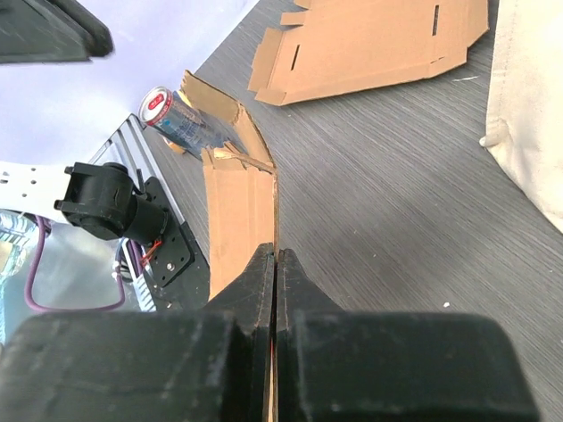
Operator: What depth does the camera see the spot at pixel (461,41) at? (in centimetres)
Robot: 37.3 centimetres or so.
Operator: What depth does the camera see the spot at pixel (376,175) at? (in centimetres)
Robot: 38.6 centimetres or so.
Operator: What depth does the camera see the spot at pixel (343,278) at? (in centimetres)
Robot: 36.4 centimetres or so.
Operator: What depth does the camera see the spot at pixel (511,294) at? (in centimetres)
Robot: 28.4 centimetres or so.
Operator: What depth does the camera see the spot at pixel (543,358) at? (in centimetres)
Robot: 26.0 centimetres or so.
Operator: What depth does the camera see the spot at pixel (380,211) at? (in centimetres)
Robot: 36.9 centimetres or so.
